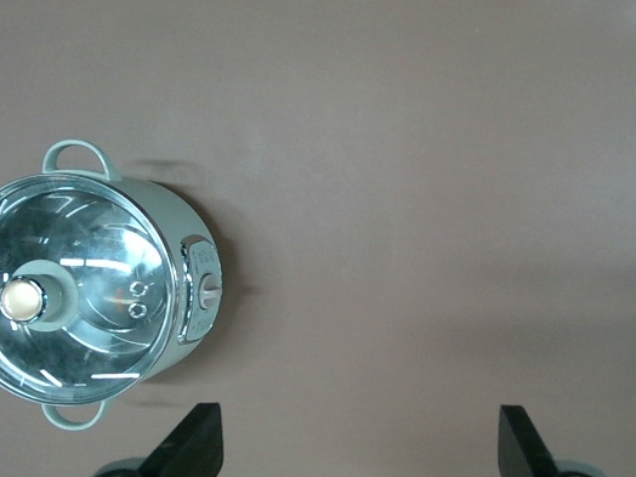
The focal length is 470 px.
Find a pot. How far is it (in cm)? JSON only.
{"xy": [109, 266], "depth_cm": 54.6}
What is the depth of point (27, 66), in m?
0.598
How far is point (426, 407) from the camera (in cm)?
61.7
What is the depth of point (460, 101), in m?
0.589
